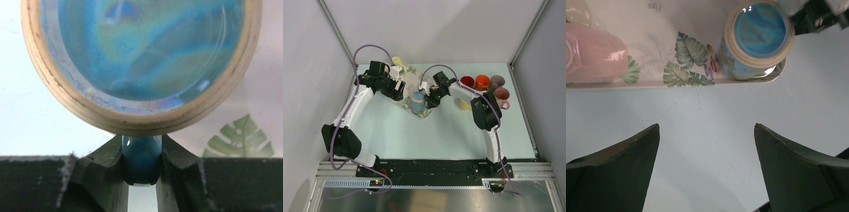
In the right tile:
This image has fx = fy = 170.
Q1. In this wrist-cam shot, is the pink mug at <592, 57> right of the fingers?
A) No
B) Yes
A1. A

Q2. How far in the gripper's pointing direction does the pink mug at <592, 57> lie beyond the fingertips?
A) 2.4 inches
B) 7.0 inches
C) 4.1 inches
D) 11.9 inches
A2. C

